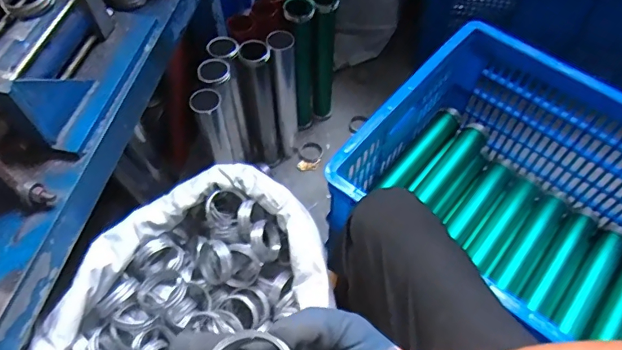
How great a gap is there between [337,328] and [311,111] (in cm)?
89.1

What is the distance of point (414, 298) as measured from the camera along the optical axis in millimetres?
476

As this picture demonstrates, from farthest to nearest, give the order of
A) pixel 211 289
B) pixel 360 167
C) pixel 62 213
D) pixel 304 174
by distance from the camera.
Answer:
pixel 304 174 > pixel 360 167 > pixel 211 289 > pixel 62 213

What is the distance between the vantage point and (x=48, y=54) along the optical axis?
21.63 inches

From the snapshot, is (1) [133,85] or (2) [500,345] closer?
(2) [500,345]

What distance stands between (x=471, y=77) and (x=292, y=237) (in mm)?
552

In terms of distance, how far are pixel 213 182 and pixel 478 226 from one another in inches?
26.32

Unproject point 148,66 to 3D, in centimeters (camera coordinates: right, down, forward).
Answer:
(-23.2, -15.4, 64.7)

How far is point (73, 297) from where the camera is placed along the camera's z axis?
522mm

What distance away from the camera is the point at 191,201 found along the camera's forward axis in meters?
0.612

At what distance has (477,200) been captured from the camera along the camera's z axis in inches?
39.85

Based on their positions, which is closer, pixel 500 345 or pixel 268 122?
pixel 500 345

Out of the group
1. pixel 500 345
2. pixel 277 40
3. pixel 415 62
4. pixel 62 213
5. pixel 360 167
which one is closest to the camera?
pixel 500 345

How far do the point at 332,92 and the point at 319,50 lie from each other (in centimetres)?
18.8

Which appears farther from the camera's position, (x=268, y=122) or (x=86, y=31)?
(x=268, y=122)

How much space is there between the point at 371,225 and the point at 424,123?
49.5cm

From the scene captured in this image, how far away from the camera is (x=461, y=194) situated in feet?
3.360

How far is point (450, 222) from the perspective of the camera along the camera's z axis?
1062mm

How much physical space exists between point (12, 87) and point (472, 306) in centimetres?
52.6

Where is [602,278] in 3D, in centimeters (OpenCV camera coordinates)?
(55.4, 19.7, 86.3)

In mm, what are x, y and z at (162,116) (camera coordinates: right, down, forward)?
(-331, -132, 1013)

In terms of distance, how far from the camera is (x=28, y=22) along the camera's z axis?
54.1 centimetres

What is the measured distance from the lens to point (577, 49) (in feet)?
3.964
